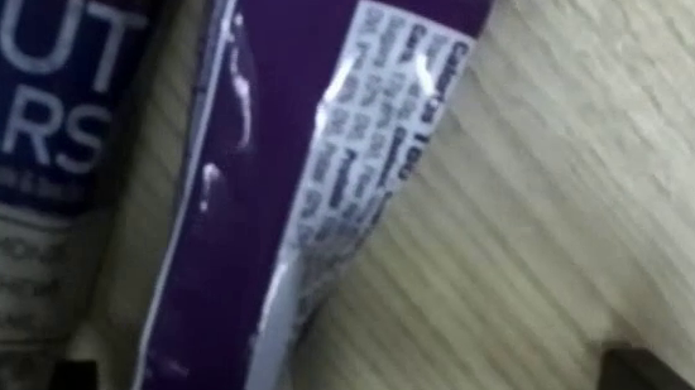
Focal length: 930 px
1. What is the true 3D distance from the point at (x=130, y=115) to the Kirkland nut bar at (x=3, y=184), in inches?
0.9 inches
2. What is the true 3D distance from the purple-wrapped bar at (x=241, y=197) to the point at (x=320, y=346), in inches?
1.7 inches
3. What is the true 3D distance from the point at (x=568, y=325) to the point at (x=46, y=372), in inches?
3.5 inches
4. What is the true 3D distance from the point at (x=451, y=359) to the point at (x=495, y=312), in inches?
0.4 inches
